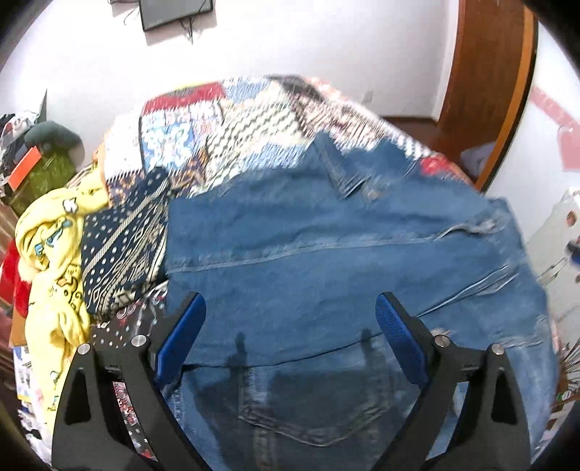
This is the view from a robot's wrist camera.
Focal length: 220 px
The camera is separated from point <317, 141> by 30.0 cm.
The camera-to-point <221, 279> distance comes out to 20.8 cm.
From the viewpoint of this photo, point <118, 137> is 39.0 cm away.
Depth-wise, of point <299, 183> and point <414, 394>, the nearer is point <414, 394>.
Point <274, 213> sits 25.8 cm from the camera.
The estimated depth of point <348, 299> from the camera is 18.6 cm.
